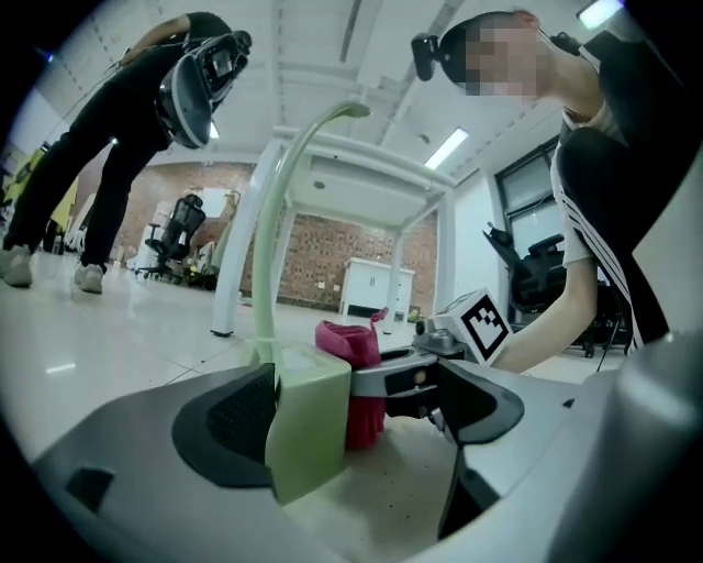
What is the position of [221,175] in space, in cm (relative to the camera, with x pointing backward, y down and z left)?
(-230.6, -203.4, 260.0)

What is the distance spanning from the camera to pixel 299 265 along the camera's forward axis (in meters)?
2.546

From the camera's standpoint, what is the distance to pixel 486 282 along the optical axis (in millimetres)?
2030

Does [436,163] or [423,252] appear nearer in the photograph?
[436,163]

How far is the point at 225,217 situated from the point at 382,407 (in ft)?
11.063

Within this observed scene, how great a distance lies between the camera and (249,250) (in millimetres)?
2361

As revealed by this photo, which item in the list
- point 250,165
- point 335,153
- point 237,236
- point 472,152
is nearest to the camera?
point 237,236

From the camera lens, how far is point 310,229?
2646mm

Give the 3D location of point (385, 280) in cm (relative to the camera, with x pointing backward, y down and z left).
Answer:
(-236.1, -1.6, -38.9)

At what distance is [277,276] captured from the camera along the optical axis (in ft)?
2.980

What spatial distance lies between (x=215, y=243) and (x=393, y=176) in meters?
2.380

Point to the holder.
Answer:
[308, 422]

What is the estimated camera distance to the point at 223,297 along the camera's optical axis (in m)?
0.395

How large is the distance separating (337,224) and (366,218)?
186.4cm

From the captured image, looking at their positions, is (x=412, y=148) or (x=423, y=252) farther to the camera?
(x=423, y=252)

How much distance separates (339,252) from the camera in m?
2.733

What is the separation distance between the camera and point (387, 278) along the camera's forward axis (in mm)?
2367

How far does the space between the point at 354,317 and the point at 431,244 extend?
2269 millimetres
